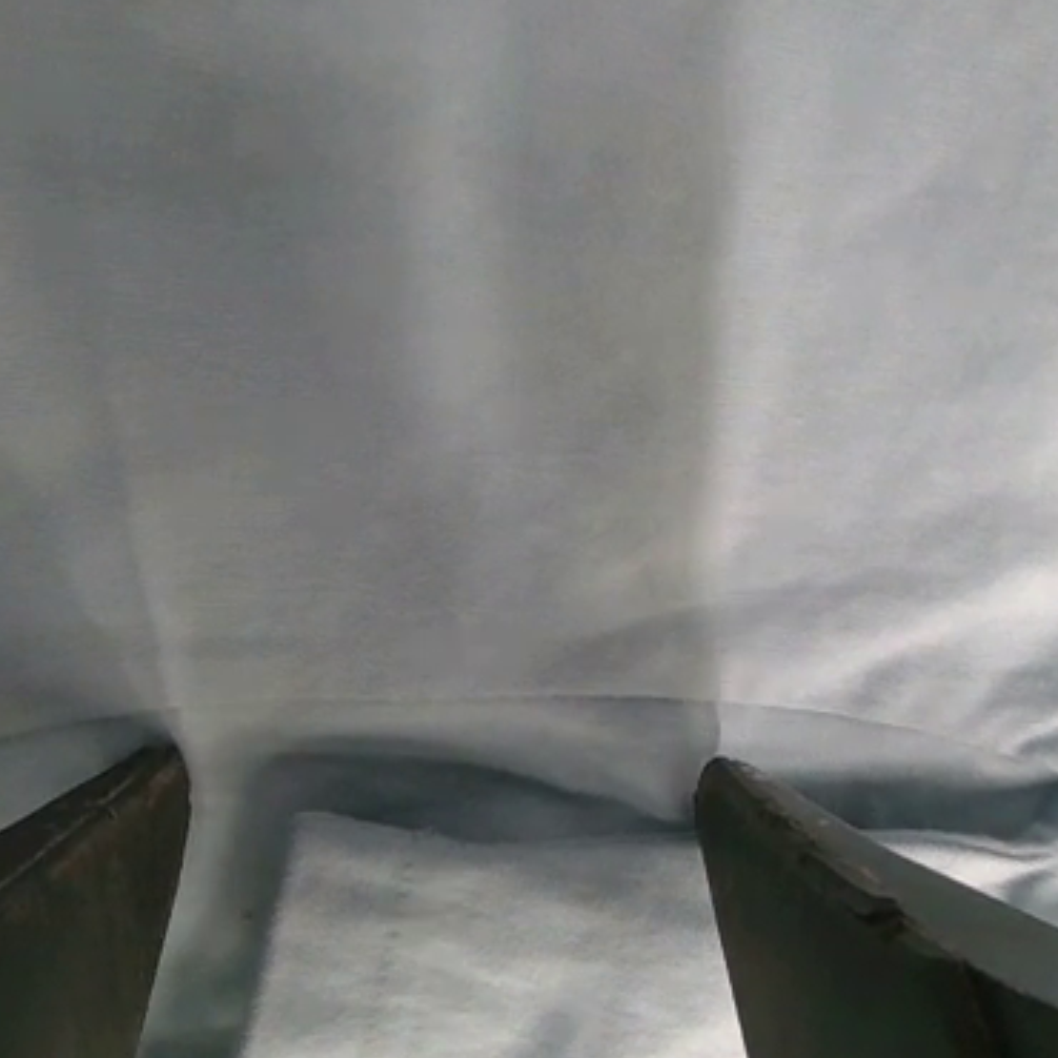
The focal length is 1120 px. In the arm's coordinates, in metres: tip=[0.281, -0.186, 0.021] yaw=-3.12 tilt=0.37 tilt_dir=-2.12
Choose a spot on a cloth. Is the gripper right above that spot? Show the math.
Cloth: pixel (533, 358)
Going straight down, the gripper lands at: (429, 761)
Gap right in the picture ~ 0.011 m
Gap up in the picture ~ 0.056 m
Picture right, in the arm's axes = (cos(yaw), sin(yaw)) = (cos(-3.12), sin(-3.12)) = (-1.000, -0.022)
Picture up, in the arm's axes = (-sin(yaw), cos(yaw)) = (0.022, -1.000)
Move = gap right * picture right + gap up * picture up = 0.011 * (-1.000, -0.022) + 0.056 * (0.022, -1.000) = (-0.010, -0.056) m
Target = tip + move = (0.281, -0.186) + (-0.010, -0.056) = (0.271, -0.242) m
Length of the move = sqrt((-0.010)**2 + (-0.056)**2) = 0.057 m
Lined up (within 0.02 m)? 0.057 >= 0.02, so no
